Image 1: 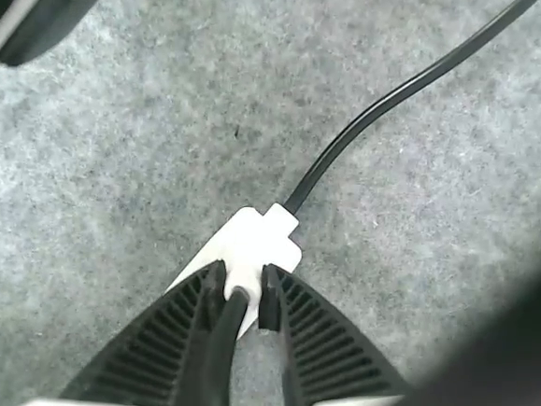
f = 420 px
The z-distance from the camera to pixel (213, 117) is 158 millimeters.
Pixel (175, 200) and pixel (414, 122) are 96 millimeters apart.
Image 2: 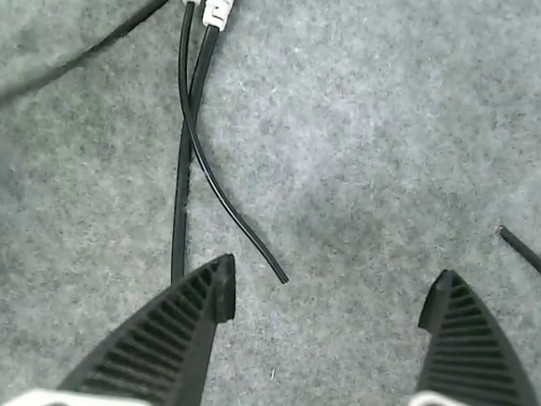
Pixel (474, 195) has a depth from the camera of 197 millimeters.
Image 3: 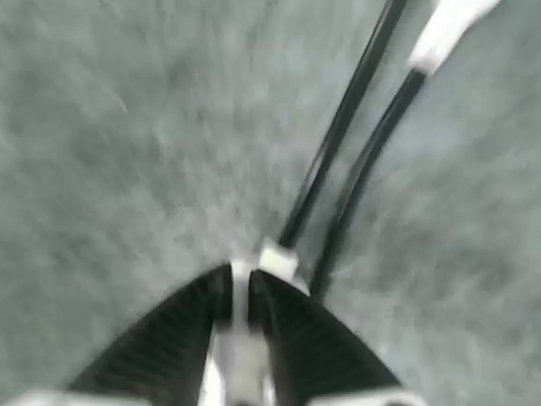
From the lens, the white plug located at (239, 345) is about 123 millimeters away.
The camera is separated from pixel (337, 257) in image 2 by 190 millimeters.
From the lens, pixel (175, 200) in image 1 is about 156 millimeters away.
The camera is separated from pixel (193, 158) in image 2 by 184 millimeters.
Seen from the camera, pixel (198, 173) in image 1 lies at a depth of 157 millimeters.
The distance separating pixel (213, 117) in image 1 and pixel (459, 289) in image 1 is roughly 112 millimeters.
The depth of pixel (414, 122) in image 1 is 165 millimeters.
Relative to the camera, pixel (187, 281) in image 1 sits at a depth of 114 millimeters.
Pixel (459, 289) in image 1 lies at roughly 161 millimeters from the camera.
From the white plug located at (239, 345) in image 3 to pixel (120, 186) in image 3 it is 63 millimeters.
